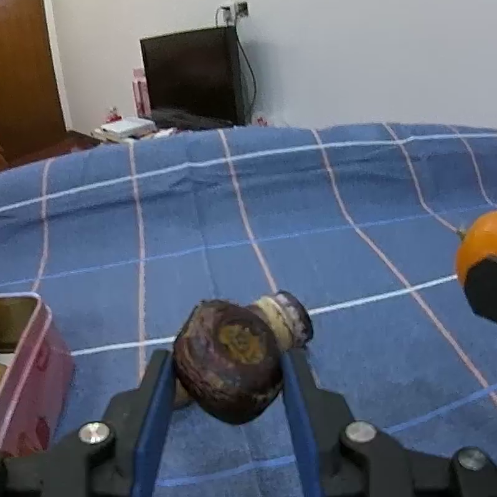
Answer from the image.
Q: Does the dark purple-brown fruit at <227, 352> measure under 8.4 centimetres across? Write 1 for yes and 0 for no.
A: 1
Q: The dark purple-brown fruit at <227, 352> won't move. To reach it, does the blue checked cloth at <344, 217> go up or down in the image?
A: Down
Q: Seen in the photo, is the blue checked cloth at <344, 217> positioned left or right of the dark purple-brown fruit at <227, 352>?
A: Right
Q: compared to the dark purple-brown fruit at <227, 352>, is the blue checked cloth at <344, 217> closer to or farther from the camera?
A: Farther
